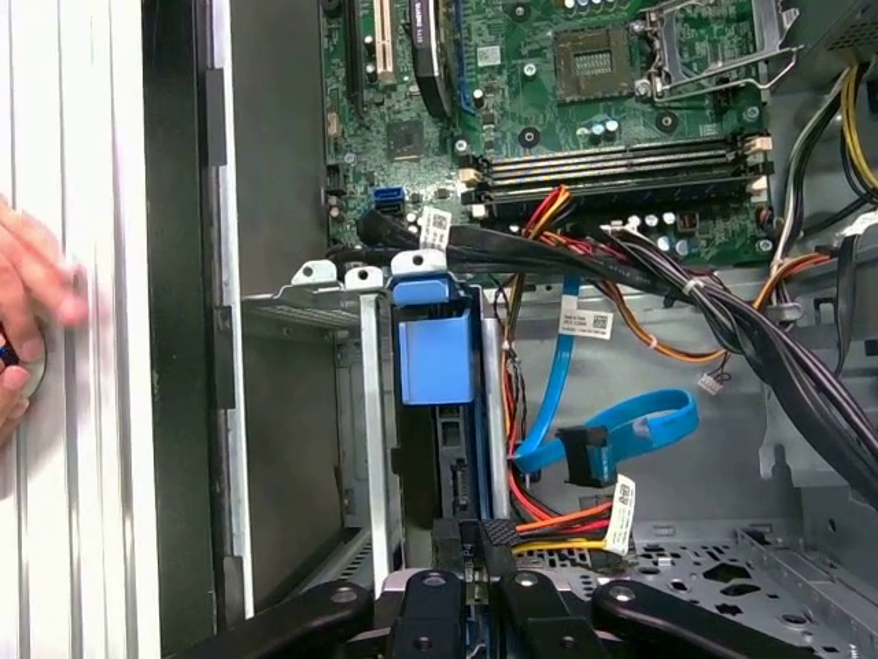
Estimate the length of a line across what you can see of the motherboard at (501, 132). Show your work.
Physical size ≈ 24.0 cm
Edges: (327, 132), (766, 132)
Size in the image = 766 − 327 = 439 px
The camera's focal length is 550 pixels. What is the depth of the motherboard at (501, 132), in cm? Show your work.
Distance = focal length × physical size / size in the image = 550 × 24.0 / 439 = 30.1 cm
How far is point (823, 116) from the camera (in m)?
0.275
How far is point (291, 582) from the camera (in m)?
0.220
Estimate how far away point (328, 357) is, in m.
0.321
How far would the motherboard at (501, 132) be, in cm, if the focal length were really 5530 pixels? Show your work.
Distance = focal length × physical size / size in the image = 5530 × 24.0 / 439 = 302.3 cm
